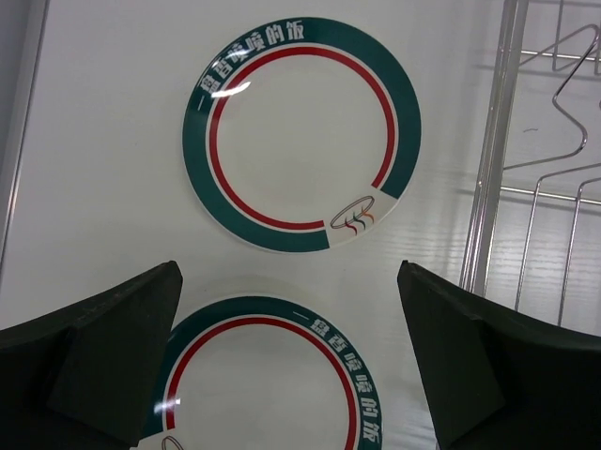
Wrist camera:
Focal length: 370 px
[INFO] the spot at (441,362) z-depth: 10 centimetres
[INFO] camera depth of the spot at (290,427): 30 centimetres
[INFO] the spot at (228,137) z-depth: 32 centimetres
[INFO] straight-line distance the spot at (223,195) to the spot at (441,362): 25 centimetres
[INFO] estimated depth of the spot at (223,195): 32 centimetres
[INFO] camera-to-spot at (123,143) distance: 34 centimetres
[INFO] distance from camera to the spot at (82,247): 34 centimetres
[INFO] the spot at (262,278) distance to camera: 31 centimetres
